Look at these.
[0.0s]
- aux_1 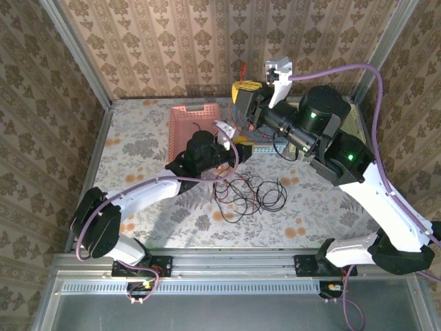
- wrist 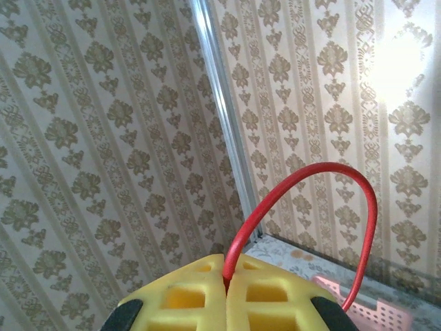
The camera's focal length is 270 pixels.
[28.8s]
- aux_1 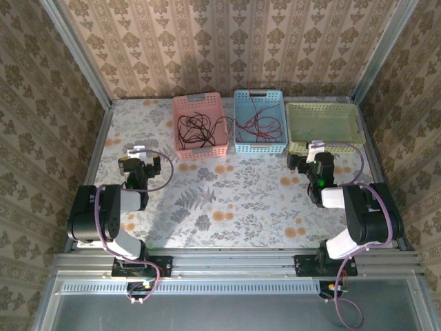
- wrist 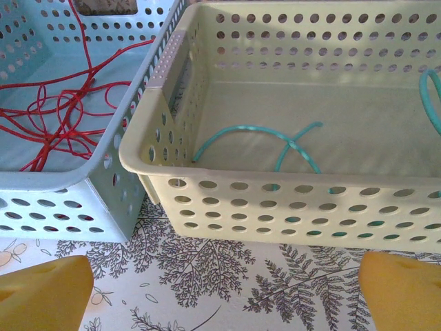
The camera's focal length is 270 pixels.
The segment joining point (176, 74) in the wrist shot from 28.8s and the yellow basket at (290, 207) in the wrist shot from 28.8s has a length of 4.6 in.
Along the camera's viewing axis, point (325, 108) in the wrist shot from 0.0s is 24.9 in out.
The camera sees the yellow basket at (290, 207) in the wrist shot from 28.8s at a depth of 5.4 in.
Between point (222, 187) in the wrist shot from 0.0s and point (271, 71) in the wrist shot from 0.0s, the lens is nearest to point (271, 71) in the wrist shot from 0.0s.
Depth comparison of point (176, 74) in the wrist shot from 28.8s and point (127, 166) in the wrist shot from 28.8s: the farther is point (176, 74) in the wrist shot from 28.8s.
